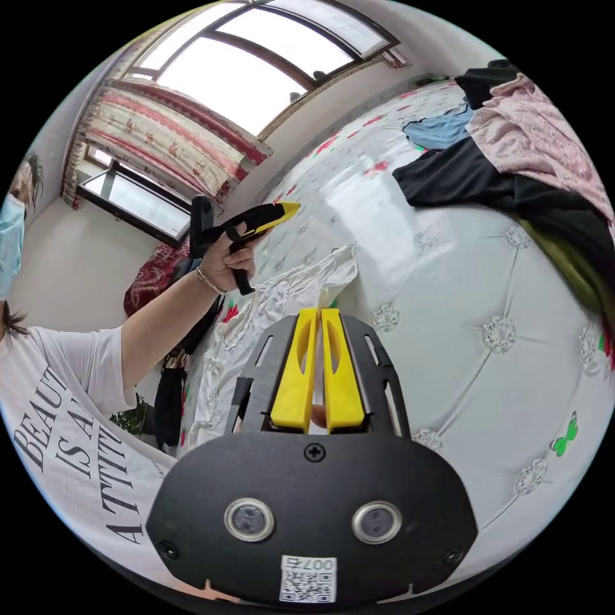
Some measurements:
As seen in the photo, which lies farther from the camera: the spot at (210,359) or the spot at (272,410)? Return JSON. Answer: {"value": "spot at (210,359)"}
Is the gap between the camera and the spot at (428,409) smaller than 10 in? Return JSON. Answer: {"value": true}
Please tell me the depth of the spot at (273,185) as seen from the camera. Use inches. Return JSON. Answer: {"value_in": 56.4}
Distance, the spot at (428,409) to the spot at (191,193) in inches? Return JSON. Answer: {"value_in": 89.3}
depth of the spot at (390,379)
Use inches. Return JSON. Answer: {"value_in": 2.8}
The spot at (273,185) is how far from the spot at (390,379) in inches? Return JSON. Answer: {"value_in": 73.6}
